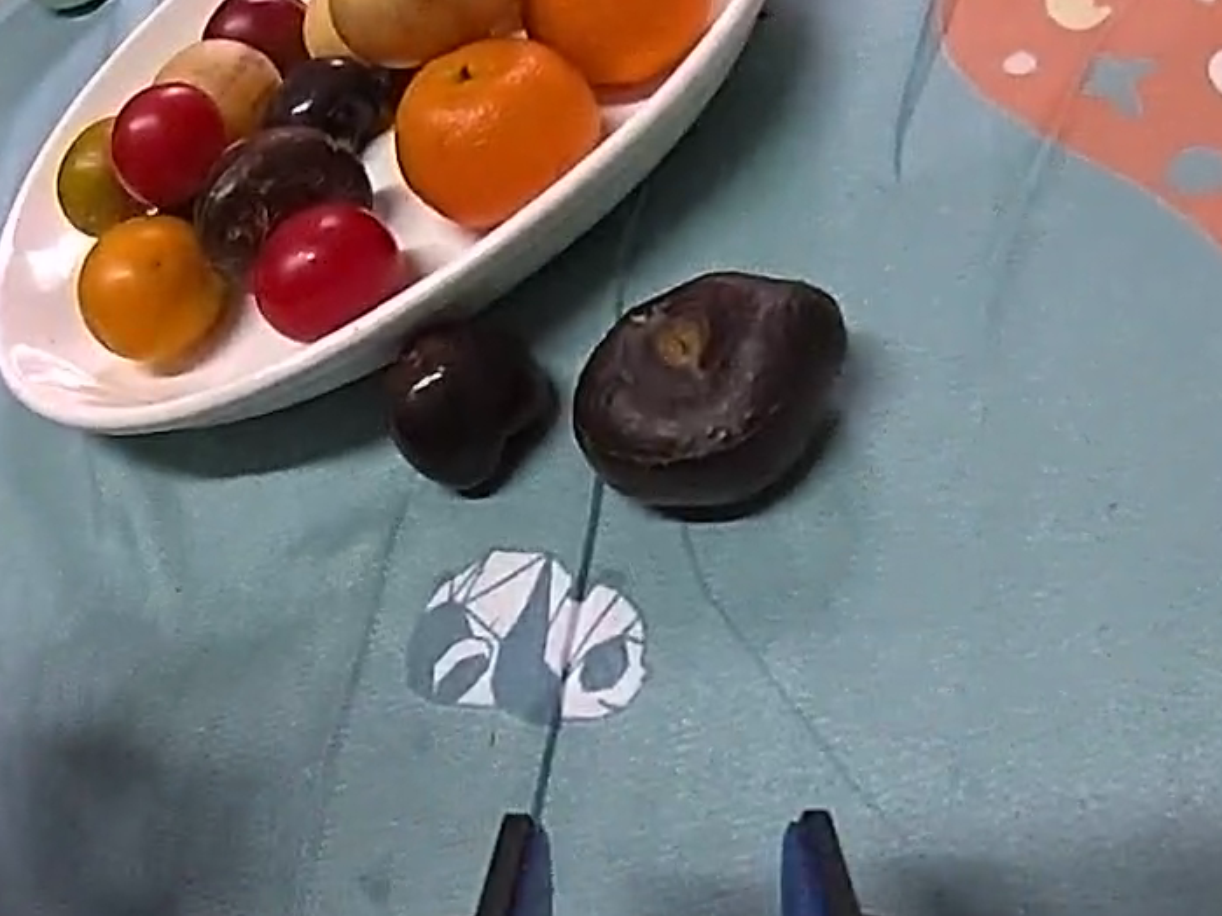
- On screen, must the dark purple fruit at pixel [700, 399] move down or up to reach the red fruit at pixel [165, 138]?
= up
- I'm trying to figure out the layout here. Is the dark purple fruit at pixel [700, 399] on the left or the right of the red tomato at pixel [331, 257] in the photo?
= right
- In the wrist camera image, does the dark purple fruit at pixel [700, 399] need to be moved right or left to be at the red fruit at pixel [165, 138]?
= left
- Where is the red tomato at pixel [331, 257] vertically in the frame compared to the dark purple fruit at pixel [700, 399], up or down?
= up
